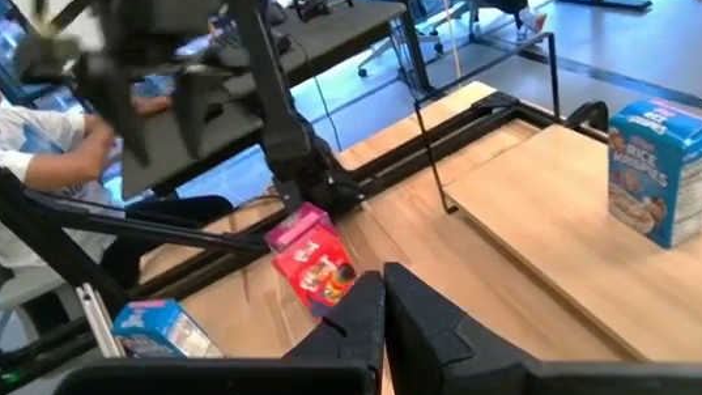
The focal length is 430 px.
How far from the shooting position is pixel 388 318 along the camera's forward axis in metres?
0.088

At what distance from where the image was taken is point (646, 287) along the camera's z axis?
396 mm

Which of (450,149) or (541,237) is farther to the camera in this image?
(450,149)

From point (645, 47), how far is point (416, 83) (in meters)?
1.360

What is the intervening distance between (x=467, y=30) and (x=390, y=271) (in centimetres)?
380.8

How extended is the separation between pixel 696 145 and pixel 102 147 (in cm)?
106.1

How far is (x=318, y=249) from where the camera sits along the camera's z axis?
18.82 inches

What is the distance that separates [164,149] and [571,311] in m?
0.927

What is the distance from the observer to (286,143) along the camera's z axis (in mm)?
617

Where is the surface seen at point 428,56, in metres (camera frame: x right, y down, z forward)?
(0.609, -1.113, 3.402)

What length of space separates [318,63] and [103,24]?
69.9cm

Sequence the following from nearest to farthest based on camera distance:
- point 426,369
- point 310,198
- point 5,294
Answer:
point 426,369 < point 310,198 < point 5,294

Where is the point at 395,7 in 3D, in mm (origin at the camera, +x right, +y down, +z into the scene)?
(110, -475, 1071)

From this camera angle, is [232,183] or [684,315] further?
[232,183]

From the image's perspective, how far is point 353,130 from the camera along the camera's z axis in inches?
113.15

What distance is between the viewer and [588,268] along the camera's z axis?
431 millimetres

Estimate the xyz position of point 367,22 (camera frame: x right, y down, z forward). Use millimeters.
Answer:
(41, -424, 1041)

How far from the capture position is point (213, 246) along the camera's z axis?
2.168 ft

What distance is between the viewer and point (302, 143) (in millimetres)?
617

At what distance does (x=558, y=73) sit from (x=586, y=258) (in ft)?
8.461

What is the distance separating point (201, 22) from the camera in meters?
0.322

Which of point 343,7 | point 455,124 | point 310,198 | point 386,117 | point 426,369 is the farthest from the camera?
point 386,117

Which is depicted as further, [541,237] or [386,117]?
[386,117]
